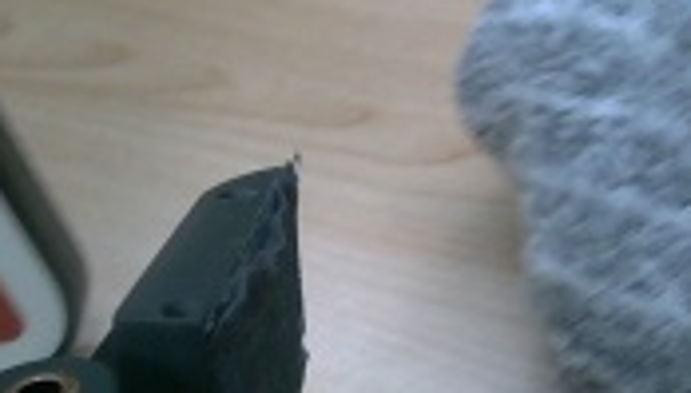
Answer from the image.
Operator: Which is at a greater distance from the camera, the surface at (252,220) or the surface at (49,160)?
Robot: surface at (49,160)
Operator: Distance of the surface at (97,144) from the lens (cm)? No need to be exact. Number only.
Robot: 25
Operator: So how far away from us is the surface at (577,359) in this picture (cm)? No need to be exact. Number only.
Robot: 14
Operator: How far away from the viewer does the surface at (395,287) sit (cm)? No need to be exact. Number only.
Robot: 20
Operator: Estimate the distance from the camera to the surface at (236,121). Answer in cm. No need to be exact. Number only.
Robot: 24
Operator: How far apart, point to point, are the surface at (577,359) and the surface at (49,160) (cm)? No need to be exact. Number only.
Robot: 17
